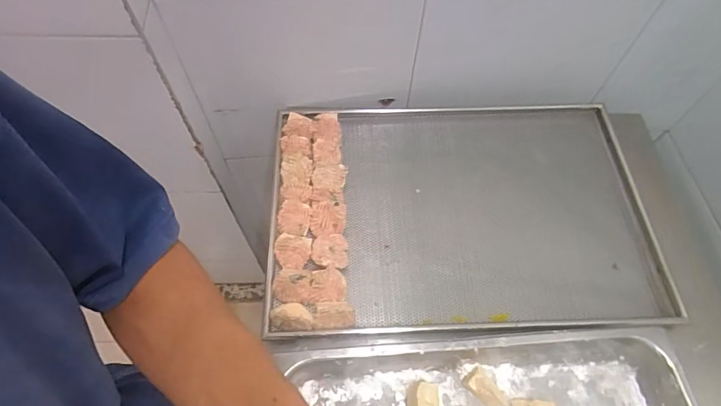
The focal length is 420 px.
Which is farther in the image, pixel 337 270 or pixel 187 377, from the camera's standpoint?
pixel 337 270

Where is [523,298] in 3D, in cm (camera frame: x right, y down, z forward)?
(24.7, 14.6, 64.6)

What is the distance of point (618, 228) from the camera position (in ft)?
2.363

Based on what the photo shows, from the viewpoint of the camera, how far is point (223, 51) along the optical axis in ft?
2.431

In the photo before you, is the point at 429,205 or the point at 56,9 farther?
the point at 429,205

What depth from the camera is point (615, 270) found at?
0.684m

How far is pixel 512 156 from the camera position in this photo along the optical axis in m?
0.773

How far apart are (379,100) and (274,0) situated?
0.928 ft

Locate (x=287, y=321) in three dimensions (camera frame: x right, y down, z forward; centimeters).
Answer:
(-10.0, 16.2, 58.0)

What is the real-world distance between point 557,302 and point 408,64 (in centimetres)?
50.5

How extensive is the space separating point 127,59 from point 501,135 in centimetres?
63.0

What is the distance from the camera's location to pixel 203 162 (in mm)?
825

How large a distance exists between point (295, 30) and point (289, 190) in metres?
0.280

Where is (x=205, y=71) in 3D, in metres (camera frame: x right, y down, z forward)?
(-0.278, -0.236, 0.762)

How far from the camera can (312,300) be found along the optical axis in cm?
61.2

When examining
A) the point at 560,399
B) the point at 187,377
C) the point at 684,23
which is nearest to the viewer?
the point at 187,377

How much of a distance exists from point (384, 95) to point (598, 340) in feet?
1.906

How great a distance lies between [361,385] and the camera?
22.26 inches

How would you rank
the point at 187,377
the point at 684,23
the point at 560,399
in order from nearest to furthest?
the point at 187,377, the point at 560,399, the point at 684,23

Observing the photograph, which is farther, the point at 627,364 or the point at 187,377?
the point at 627,364

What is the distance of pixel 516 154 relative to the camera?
2.541 feet

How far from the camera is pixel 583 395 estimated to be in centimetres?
58.6

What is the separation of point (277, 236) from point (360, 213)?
0.145 m
